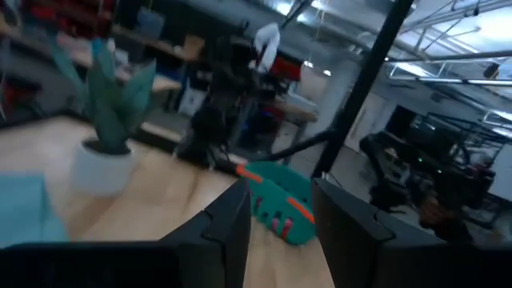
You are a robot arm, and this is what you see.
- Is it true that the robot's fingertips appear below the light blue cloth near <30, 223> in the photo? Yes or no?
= no
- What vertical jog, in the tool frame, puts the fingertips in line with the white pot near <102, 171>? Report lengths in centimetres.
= 13.2 down
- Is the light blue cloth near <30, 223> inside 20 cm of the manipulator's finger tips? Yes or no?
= no
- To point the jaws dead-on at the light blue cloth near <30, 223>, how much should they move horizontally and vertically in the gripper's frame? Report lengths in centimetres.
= 29.7 left, 14.6 down
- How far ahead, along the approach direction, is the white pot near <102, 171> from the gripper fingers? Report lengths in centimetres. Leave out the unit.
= 29.5
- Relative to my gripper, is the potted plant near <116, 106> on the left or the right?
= left
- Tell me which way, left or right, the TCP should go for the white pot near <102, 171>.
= left
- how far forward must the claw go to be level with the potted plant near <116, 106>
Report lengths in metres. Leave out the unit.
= 0.304
